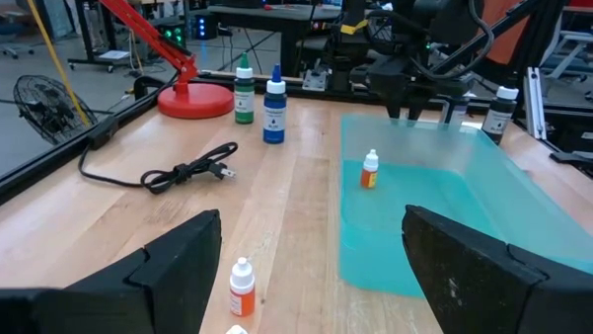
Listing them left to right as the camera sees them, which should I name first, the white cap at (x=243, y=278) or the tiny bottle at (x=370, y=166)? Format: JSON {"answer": "the white cap"}
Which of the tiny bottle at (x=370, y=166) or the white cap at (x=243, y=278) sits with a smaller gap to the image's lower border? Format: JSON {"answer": "the white cap"}
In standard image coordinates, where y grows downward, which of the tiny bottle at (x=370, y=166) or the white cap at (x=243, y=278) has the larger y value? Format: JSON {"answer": "the white cap"}
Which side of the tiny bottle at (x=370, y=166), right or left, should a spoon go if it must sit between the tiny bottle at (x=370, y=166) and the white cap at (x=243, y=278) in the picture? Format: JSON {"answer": "left"}
